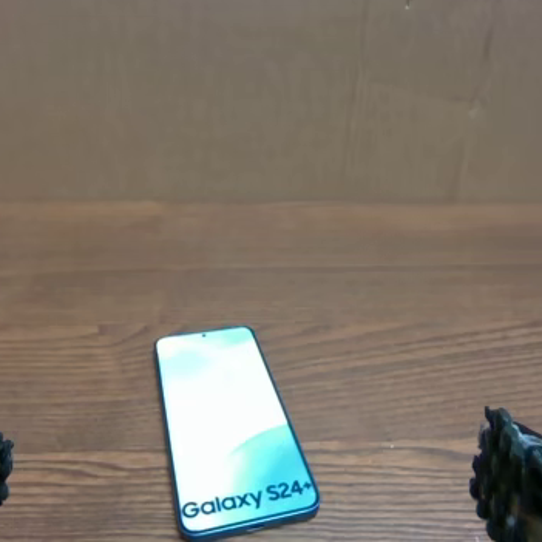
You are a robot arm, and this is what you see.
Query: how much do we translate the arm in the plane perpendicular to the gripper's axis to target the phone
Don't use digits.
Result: zero centimetres left / fifteen centimetres down
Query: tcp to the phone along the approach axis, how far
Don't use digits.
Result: thirteen centimetres
